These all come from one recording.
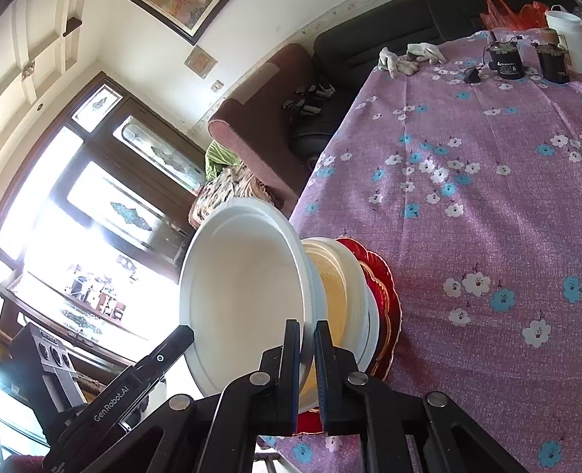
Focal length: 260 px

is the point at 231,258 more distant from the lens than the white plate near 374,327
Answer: Yes
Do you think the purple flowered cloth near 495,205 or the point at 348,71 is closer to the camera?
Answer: The purple flowered cloth near 495,205
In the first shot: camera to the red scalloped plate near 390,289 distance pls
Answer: 0.193 m
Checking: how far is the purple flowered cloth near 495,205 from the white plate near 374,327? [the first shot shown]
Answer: 0.185 m
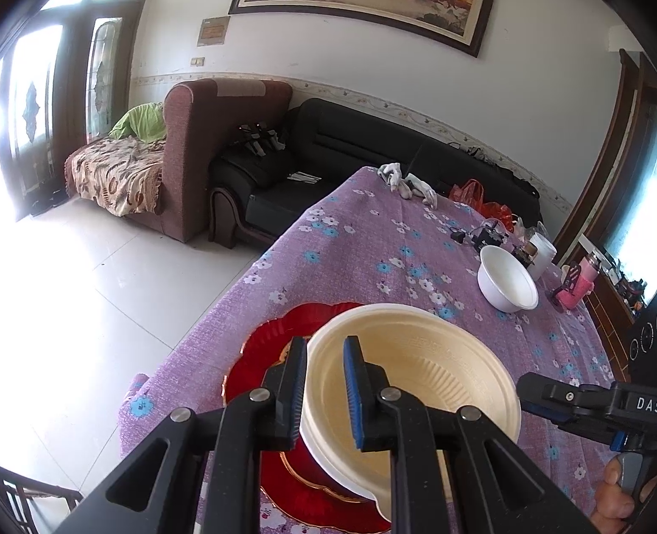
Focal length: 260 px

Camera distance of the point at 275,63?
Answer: 1.499 m
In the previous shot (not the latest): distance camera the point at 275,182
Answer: 1.511 m
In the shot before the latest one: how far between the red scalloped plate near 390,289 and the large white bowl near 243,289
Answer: 0.119 m
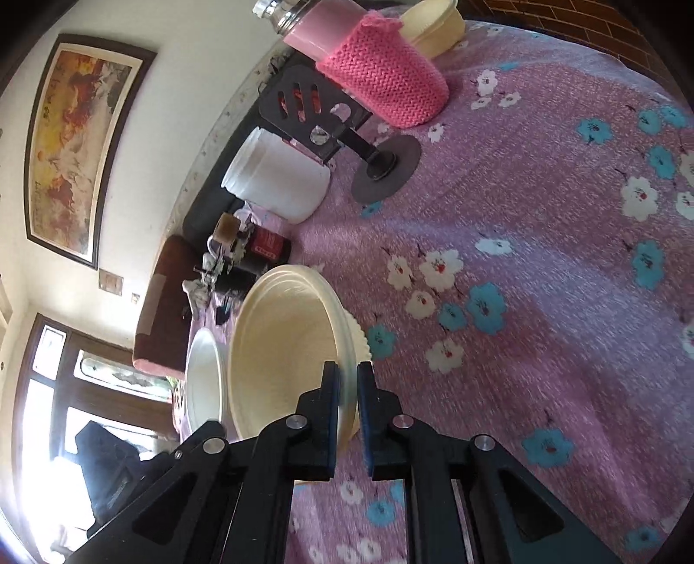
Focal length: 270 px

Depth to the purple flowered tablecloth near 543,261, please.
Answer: 0.104 m
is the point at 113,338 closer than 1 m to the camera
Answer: No
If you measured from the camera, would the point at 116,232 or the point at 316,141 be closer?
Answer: The point at 316,141
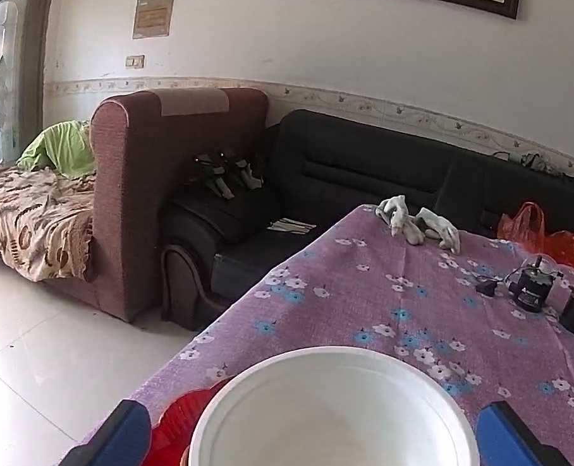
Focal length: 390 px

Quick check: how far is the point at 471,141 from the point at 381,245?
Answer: 1.326 m
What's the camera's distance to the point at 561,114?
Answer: 1.461 m
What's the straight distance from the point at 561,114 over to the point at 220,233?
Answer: 1.643 m
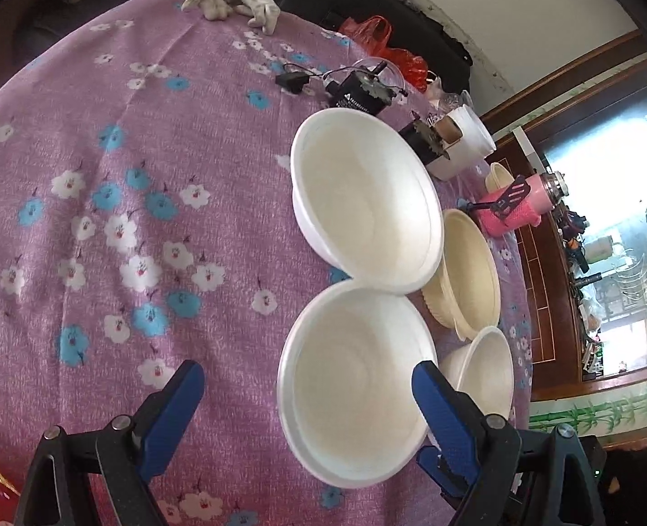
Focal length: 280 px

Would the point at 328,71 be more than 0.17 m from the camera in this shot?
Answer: Yes
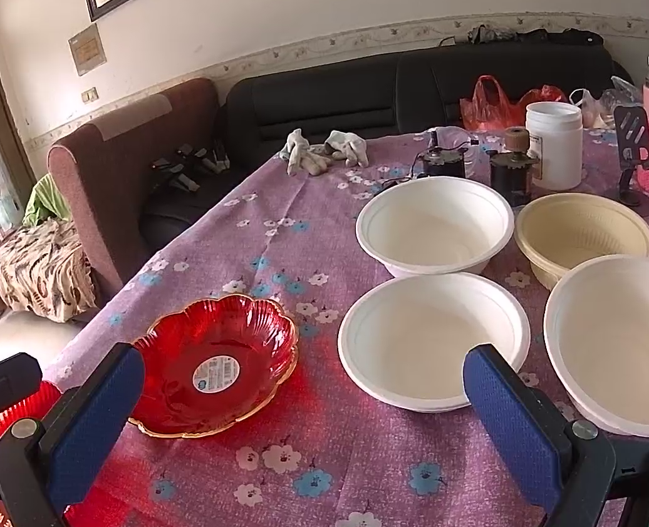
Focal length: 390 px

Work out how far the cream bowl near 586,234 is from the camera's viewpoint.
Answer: 0.337 m
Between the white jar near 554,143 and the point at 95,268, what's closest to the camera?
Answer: The white jar near 554,143
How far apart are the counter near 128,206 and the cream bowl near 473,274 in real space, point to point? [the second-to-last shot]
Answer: 0.363 m
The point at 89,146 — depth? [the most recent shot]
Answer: 1.137 m
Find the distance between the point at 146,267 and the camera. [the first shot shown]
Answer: 2.696 m
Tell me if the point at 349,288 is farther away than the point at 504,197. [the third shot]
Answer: Yes
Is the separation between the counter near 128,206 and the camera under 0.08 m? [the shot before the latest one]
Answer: No
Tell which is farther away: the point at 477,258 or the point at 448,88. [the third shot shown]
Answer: The point at 448,88
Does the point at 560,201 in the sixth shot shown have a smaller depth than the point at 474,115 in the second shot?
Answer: Yes
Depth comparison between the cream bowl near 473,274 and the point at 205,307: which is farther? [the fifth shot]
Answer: The cream bowl near 473,274
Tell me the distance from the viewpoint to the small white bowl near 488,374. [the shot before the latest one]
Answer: 0.259 m
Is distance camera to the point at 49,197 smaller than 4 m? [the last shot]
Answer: Yes
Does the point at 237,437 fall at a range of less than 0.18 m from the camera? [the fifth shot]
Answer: Yes
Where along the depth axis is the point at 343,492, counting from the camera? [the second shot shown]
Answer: 0.130 m
